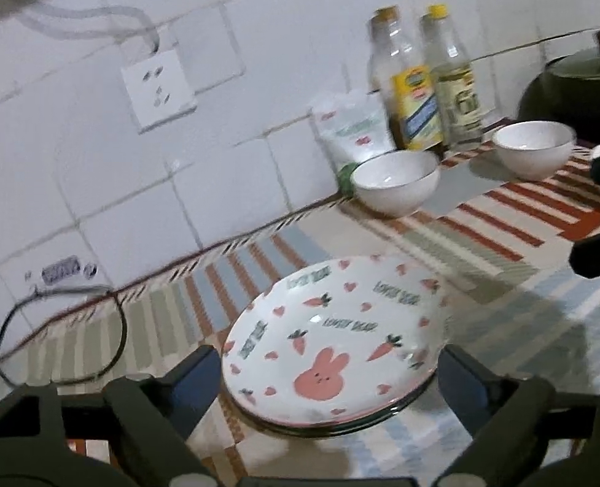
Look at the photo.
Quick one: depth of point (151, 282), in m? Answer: 0.651 meters
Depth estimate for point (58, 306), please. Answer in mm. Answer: 632 millimeters
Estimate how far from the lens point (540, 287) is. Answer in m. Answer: 0.403 meters
